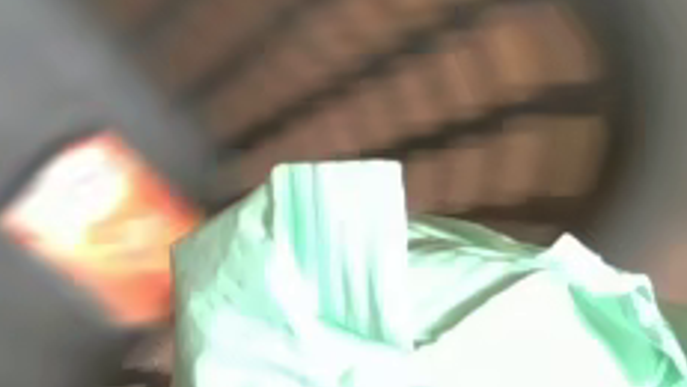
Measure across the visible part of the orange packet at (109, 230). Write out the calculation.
Physical size ~ 5.8 cm
Edges: (71, 278), (155, 174)
Size in pixels = sqrt((155 - 71)**2 + (278 - 174)**2) = 134 px
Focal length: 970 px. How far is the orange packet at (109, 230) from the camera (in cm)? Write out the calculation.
Distance = focal length * physical size / size in pixels = 970 * 5.8 / 134 = 42.0 cm
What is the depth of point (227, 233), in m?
0.092
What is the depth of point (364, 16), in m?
0.328
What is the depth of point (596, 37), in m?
0.262
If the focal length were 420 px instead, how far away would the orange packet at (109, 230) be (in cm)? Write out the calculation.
Distance = focal length * physical size / size in pixels = 420 * 5.8 / 134 = 18.2 cm
